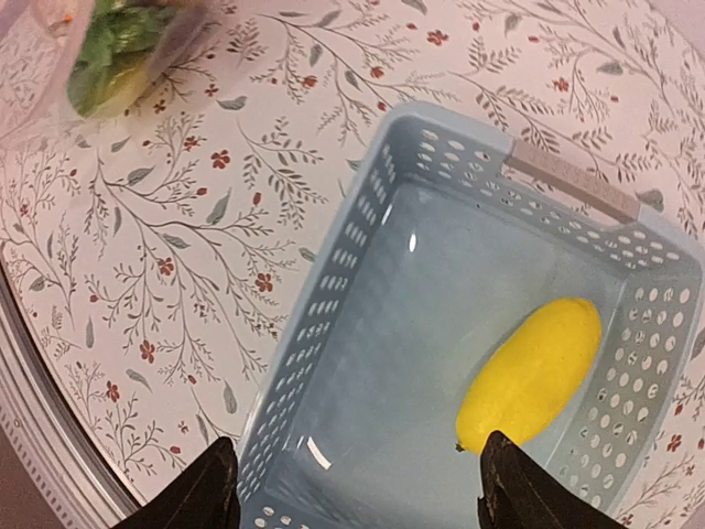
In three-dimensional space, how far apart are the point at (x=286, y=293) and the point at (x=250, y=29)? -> It comes to 9.3 inches.
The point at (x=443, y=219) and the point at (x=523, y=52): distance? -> Close to 6.4 inches.
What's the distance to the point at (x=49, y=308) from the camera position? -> 11.6 inches or so.
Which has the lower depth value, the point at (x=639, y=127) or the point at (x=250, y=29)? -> Going with the point at (x=639, y=127).
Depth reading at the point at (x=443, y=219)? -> Close to 9.9 inches.
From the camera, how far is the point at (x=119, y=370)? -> The camera is 10.9 inches from the point at (x=119, y=370).
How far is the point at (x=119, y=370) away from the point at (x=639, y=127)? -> Approximately 19.4 inches.
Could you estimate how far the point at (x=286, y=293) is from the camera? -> I'd say 10.3 inches.
